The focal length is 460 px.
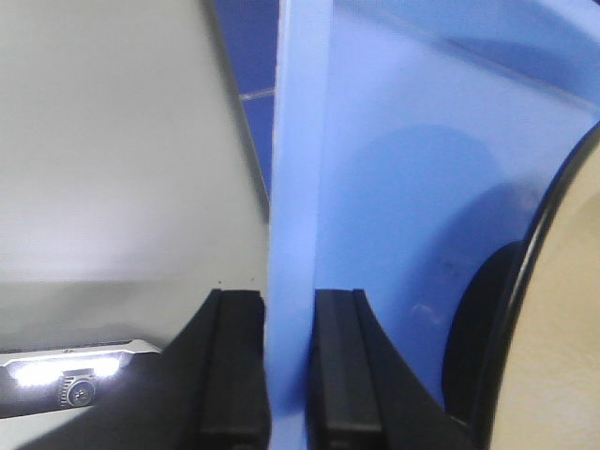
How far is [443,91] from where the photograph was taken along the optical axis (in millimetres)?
198

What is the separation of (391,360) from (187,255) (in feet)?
3.436

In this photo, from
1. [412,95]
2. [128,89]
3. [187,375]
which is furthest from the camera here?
[128,89]

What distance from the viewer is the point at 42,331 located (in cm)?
100.8

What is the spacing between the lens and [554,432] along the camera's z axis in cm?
20.4

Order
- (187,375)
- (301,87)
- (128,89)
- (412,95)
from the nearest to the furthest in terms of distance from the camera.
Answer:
(187,375), (301,87), (412,95), (128,89)

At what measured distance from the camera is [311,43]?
0.115 metres

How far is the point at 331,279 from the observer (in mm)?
181

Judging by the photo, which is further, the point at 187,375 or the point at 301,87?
the point at 301,87

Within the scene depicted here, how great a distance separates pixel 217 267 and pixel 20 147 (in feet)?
1.651

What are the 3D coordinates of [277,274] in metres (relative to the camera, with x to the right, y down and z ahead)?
(-0.003, 0.017, 0.109)

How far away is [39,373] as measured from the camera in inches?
36.31

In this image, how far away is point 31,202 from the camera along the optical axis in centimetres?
99.4

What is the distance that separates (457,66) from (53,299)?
1035 millimetres

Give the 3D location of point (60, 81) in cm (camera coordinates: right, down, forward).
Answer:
(-49.6, -26.8, 101.3)

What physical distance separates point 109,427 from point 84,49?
44.02 inches

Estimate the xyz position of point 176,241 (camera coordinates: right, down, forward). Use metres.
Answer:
(-0.263, 0.087, 1.084)

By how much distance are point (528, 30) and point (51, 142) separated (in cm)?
100.9

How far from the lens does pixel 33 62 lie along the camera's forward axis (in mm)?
1006

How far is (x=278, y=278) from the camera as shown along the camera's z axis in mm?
108

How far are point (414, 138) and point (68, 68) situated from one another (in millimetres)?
1019

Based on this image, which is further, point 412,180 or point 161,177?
point 161,177

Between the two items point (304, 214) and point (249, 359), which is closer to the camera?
point (249, 359)
